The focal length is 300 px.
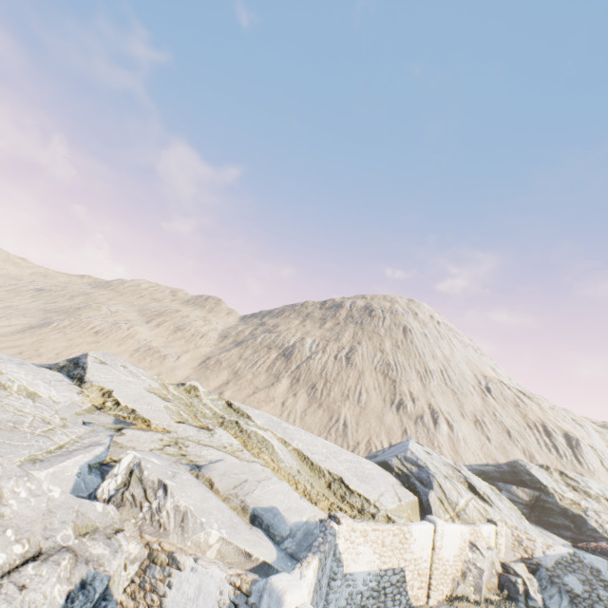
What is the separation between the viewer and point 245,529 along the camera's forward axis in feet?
29.0

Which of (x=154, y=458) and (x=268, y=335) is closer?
(x=154, y=458)

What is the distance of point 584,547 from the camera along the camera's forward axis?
1731cm

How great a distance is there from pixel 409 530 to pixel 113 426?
1334cm

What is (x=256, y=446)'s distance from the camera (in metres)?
16.2

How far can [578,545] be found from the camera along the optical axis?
1755 centimetres

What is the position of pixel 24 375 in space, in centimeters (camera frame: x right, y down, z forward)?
(-1120, 287, 1217)

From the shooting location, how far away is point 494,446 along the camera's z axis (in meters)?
49.4

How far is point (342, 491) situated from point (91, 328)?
73565mm

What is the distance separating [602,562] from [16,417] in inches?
1132

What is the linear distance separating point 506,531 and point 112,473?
21327mm

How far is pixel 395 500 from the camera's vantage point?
1755 centimetres

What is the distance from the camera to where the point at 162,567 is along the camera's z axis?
6785 millimetres

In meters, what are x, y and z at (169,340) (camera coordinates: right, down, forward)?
(-33.63, 9.15, 76.06)

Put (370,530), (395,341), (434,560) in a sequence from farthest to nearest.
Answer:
(395,341) → (434,560) → (370,530)

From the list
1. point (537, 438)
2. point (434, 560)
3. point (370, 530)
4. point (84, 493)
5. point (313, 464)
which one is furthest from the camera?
point (537, 438)

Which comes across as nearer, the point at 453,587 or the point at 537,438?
the point at 453,587

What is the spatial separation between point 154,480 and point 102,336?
71661mm

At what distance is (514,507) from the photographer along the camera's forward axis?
885 inches

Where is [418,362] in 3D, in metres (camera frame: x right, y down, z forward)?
(25.42, 12.97, 67.50)

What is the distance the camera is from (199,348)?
246ft

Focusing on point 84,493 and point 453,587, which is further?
point 453,587

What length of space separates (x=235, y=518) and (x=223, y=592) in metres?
2.71
